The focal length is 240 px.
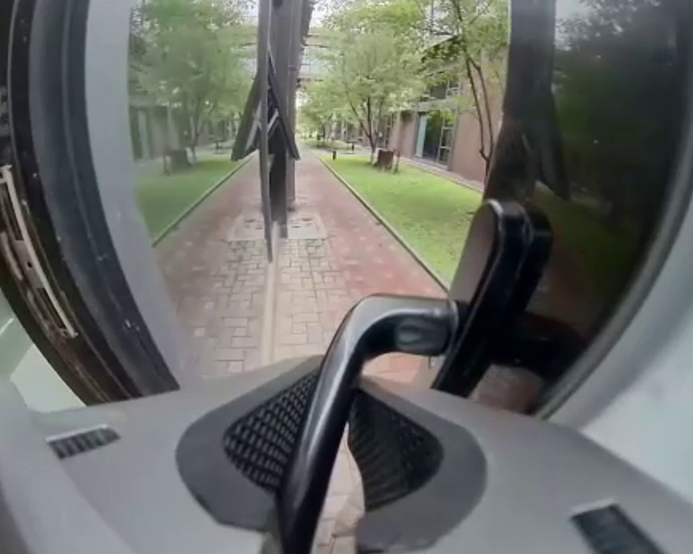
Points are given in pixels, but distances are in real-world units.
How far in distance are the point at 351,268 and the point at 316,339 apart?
3.156ft

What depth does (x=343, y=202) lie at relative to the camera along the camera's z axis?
13.419 feet

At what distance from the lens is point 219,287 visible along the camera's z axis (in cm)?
188.4

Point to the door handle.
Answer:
(373, 327)

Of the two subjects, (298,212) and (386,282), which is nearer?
(386,282)

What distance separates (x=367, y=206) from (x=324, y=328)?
2873 millimetres

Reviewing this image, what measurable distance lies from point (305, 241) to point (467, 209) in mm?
3312

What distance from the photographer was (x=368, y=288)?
6.864 feet

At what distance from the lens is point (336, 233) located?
3.003m

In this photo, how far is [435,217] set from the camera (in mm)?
3715

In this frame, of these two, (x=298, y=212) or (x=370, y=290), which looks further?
(x=298, y=212)

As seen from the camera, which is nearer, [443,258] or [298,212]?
[443,258]

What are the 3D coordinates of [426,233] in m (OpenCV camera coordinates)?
(1.097, -0.584, 3.151)

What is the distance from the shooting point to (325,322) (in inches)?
67.24

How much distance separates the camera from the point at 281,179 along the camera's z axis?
235.8 centimetres

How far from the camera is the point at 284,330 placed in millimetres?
1605

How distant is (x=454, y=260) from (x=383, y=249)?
82.8 centimetres

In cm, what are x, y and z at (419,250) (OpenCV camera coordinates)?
(85.9, -29.6, 272.2)
